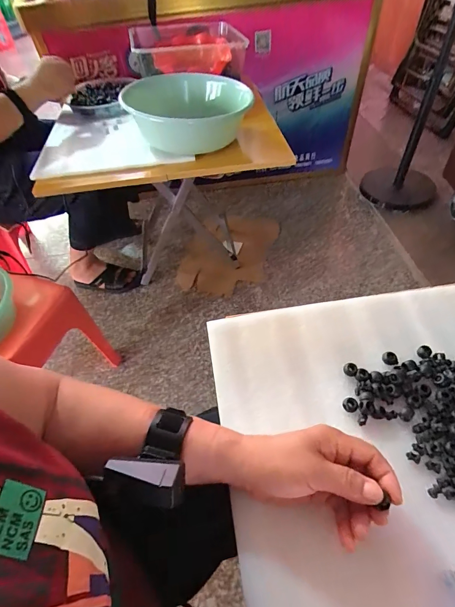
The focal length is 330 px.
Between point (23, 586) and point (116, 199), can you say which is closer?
point (23, 586)

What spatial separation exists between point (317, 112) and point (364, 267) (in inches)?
27.19

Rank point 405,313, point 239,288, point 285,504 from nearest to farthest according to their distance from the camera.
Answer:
point 285,504 < point 405,313 < point 239,288

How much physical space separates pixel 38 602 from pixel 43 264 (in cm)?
135.3

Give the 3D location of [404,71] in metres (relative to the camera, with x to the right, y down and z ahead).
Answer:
(1.041, -1.358, 1.956)

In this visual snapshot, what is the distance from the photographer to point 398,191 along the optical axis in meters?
1.397

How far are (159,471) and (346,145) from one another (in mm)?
1514

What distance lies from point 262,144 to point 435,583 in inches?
39.72

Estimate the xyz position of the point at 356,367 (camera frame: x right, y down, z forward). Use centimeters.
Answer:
(15.1, 7.4, 38.9)

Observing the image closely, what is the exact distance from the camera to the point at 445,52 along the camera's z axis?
1.069 meters

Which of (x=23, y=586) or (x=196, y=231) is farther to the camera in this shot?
(x=196, y=231)

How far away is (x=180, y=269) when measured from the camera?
127.1 cm

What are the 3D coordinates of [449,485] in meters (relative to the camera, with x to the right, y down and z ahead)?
(0.207, 0.170, 0.311)

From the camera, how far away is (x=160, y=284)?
1291 mm

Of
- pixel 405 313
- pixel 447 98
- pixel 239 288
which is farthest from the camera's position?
pixel 447 98

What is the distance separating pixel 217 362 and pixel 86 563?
0.239 meters

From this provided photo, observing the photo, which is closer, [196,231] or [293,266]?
[293,266]

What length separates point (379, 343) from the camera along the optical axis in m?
0.403

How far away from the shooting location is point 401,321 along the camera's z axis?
41.9 cm

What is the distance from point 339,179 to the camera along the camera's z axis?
1.551 m

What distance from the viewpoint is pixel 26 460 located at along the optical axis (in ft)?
0.642

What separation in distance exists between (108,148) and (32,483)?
87.1cm

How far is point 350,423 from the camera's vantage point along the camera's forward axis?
357 millimetres
